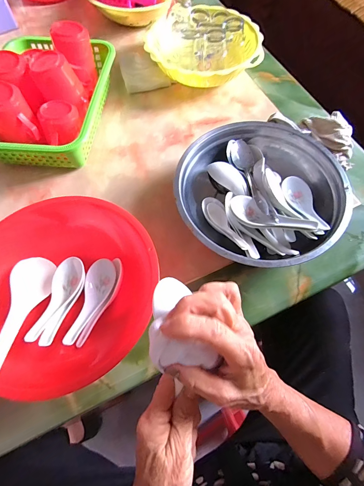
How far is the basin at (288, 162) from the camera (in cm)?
44.7
